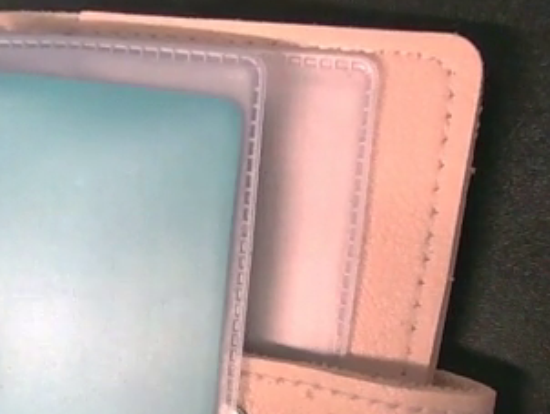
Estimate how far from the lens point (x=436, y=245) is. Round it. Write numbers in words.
Nine centimetres
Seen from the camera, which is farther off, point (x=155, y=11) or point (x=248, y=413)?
Point (x=155, y=11)
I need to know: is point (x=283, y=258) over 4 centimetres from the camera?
Yes
